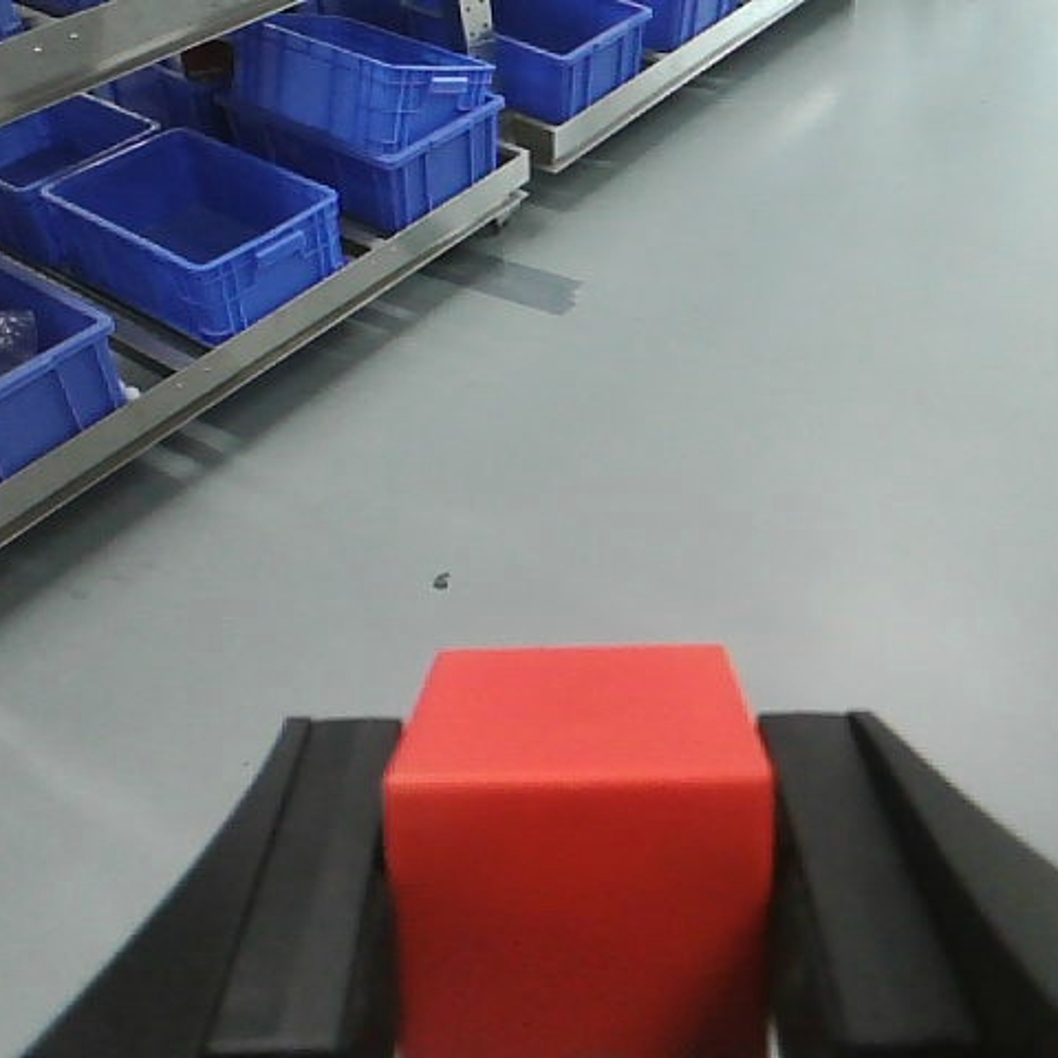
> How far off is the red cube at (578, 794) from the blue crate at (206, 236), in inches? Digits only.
86.3
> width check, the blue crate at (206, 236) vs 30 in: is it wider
No.
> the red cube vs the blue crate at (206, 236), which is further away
blue crate
